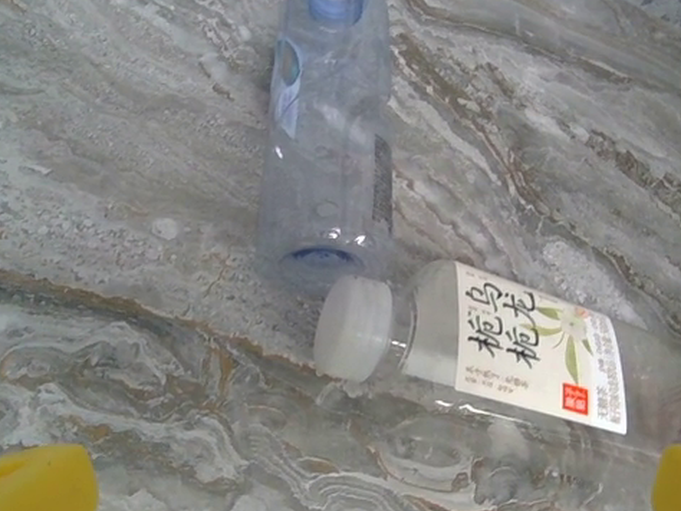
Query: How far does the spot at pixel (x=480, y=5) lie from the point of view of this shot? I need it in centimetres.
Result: 40.7 centimetres
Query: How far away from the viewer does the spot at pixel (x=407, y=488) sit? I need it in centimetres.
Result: 22.8 centimetres
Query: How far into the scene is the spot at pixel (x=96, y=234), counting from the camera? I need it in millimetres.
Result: 225 millimetres
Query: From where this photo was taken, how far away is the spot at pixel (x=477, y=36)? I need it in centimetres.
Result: 38.8 centimetres
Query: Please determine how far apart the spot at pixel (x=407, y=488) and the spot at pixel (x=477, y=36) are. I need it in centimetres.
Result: 30.3 centimetres
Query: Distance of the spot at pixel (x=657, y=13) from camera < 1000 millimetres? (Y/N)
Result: Y
